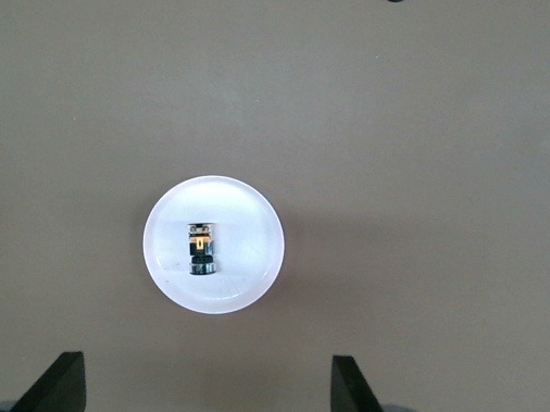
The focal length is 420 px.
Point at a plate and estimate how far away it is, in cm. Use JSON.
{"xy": [252, 242], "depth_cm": 56.4}
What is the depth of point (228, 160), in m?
0.55
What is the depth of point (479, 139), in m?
0.54
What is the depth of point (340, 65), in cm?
53.1
